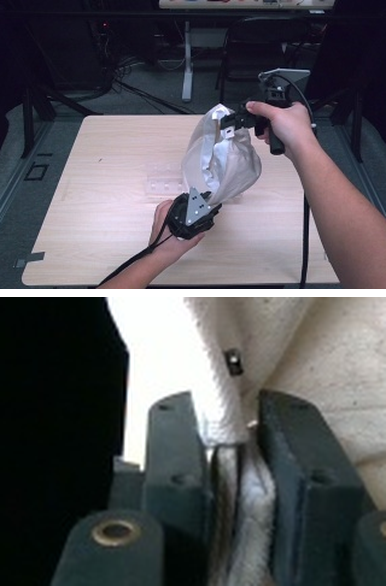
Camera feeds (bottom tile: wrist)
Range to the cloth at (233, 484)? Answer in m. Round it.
0.09 m.

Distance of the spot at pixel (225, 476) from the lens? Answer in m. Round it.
0.09 m.

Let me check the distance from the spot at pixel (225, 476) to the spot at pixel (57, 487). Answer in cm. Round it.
119 cm.

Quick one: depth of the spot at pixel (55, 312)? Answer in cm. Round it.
116 cm.

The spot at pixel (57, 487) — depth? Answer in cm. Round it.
125 cm.

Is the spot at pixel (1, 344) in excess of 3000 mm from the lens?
No.

